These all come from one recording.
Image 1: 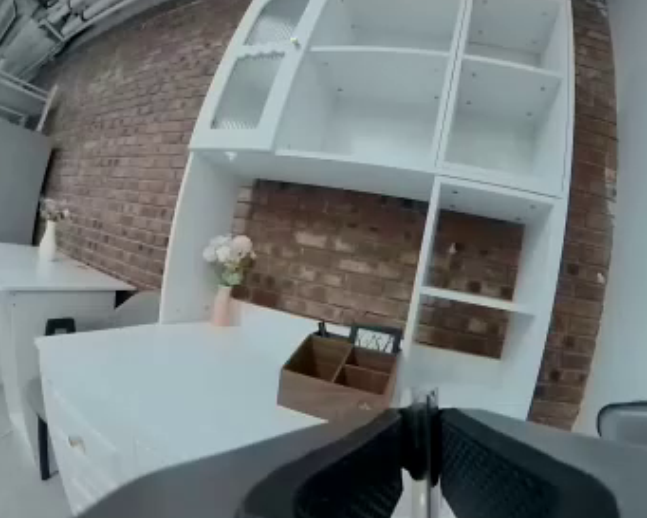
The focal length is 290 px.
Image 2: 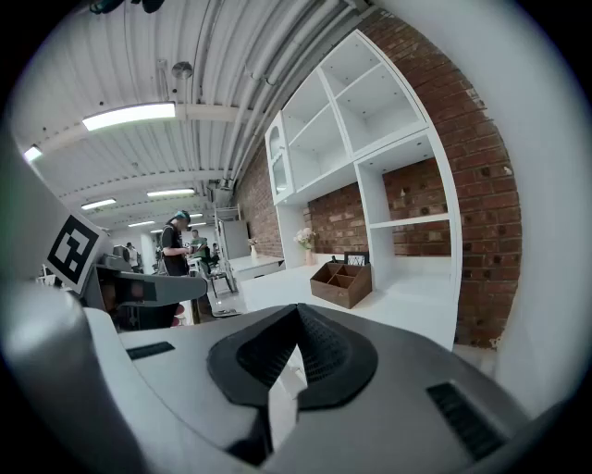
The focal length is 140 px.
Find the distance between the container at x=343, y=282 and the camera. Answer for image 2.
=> 19.2 in or so.
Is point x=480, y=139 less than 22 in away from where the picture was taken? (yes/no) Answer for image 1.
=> No
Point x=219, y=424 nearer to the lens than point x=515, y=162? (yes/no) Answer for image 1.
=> Yes
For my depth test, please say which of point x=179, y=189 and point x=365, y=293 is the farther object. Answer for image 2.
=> Point x=179, y=189 is further.
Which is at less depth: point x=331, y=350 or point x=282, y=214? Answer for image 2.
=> Looks like point x=331, y=350.
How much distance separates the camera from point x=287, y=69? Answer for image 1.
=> It's 28.7 in away.
